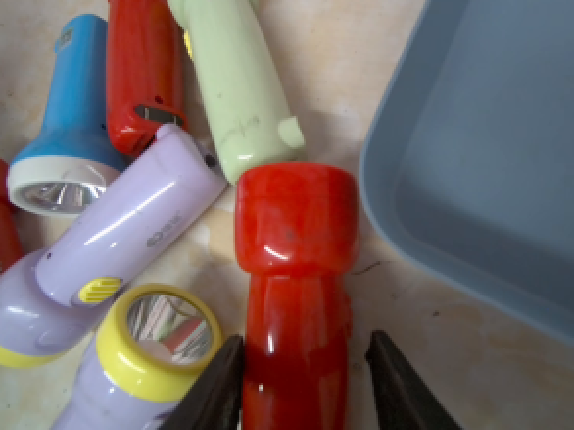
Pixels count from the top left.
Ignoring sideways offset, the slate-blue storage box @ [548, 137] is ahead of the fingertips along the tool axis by 3.7 cm.
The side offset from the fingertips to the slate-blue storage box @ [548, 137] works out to 9.1 cm right.
